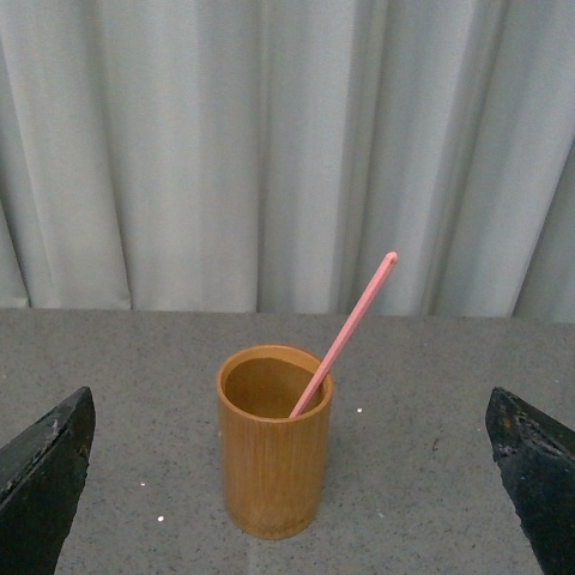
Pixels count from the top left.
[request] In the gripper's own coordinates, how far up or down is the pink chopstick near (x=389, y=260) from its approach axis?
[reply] Down: 6.0 centimeters.
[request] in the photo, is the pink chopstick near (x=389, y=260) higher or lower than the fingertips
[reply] Higher.
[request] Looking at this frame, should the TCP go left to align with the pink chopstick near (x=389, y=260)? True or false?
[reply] False.
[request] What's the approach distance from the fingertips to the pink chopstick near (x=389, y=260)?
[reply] 18.9 centimeters.
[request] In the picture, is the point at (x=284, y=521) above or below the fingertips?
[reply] Below.
